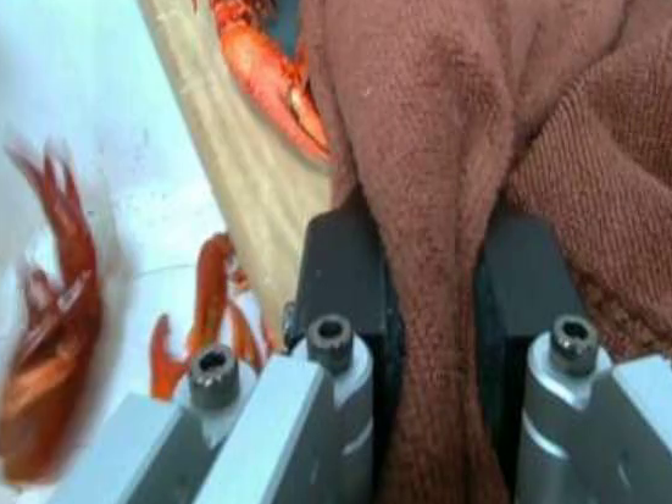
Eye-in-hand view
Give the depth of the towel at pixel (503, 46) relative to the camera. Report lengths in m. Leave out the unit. 0.118
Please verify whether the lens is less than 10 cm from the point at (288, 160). Nope.
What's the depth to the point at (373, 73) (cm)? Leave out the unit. 11.2
